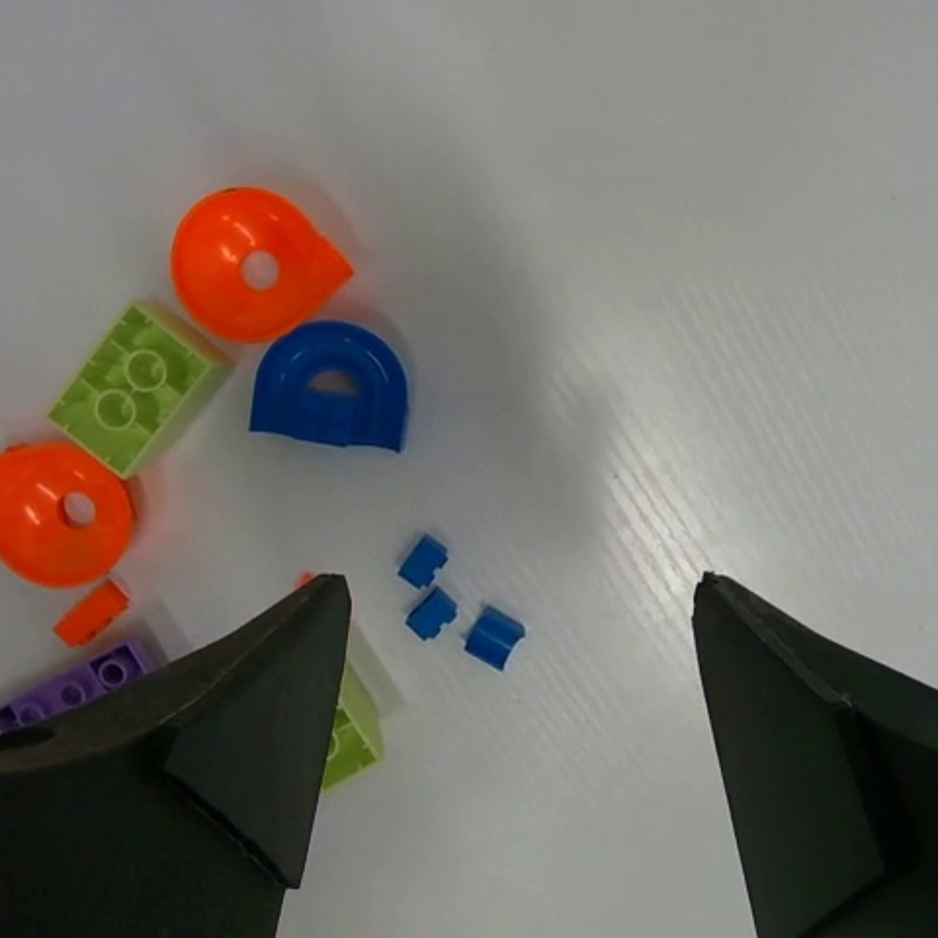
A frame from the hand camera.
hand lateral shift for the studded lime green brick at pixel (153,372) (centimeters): 12 left
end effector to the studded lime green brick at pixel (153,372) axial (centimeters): 11
